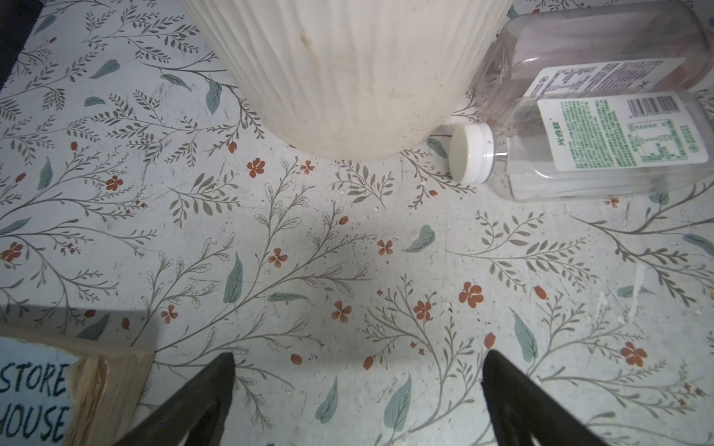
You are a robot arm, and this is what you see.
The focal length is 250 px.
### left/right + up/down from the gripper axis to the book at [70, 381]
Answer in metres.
Left by 0.157m / down by 0.047m

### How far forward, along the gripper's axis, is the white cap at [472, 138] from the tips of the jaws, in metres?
0.110m

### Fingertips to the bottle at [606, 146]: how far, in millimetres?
200mm

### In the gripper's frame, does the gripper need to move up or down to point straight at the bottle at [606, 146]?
Up

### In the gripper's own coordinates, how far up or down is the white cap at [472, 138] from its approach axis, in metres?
Up by 0.059m

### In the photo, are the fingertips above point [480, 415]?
Yes

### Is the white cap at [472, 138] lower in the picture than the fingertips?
No

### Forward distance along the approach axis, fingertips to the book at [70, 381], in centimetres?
2.4cm

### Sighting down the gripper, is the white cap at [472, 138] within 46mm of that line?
No

